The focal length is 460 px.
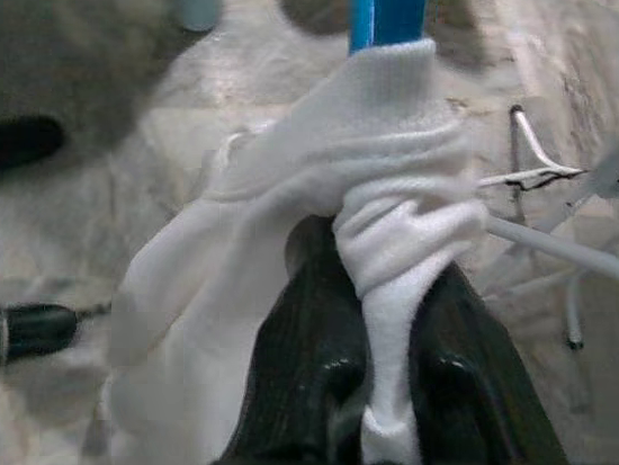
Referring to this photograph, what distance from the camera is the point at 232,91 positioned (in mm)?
892

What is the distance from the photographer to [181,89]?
0.863 metres

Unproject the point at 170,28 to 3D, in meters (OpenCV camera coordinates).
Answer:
(-0.267, -0.392, 0.878)

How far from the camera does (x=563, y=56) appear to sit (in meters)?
1.236

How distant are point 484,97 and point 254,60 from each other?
575mm

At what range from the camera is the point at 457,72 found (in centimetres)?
108.9

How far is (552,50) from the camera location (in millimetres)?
1225

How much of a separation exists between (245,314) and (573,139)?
1328mm

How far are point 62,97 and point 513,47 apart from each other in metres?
1.067

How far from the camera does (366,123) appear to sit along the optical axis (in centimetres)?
6.8

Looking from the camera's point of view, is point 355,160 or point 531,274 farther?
point 531,274

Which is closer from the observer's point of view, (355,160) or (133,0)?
(355,160)

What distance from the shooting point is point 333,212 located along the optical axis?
3.04 inches

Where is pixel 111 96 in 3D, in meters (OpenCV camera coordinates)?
(-0.351, -0.243, 0.821)

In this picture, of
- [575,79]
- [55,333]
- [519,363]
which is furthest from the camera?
[575,79]

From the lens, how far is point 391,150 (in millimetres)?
66

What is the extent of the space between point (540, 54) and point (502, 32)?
0.442 feet
